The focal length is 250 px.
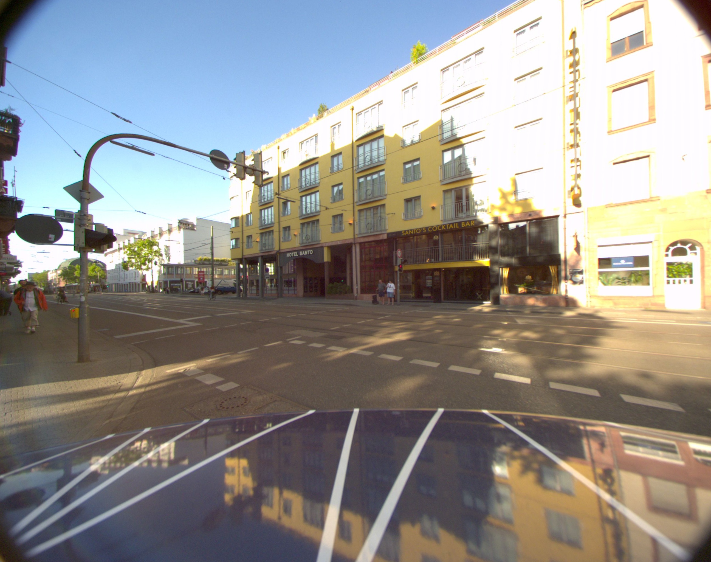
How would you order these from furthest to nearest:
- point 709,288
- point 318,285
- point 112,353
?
point 318,285, point 709,288, point 112,353

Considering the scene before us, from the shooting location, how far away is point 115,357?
627 cm

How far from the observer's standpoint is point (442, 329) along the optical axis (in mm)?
8607

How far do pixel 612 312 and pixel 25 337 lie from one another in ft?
73.9

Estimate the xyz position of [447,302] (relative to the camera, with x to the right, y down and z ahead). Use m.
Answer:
(6.10, 1.27, 16.76)

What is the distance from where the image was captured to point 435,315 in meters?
12.3

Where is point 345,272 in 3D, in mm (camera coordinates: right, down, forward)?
(-1414, -1363, 29939)

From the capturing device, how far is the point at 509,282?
58.8ft

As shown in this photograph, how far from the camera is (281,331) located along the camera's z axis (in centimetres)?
882

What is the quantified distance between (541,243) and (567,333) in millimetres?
8465

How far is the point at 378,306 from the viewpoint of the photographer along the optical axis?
17.5m

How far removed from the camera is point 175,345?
7387mm

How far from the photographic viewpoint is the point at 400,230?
60.9 ft

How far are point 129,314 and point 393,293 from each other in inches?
648

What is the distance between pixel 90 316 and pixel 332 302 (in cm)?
1493

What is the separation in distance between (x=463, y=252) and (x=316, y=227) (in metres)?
13.6

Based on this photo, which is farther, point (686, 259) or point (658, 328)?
point (686, 259)

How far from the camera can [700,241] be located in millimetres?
10608

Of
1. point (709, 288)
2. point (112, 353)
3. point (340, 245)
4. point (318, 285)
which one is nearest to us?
point (112, 353)

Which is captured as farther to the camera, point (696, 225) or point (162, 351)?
point (696, 225)

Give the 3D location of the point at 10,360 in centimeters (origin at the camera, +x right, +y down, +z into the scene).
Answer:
(-765, 168, 551)

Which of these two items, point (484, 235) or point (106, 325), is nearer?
point (106, 325)

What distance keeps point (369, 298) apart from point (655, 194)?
16299mm
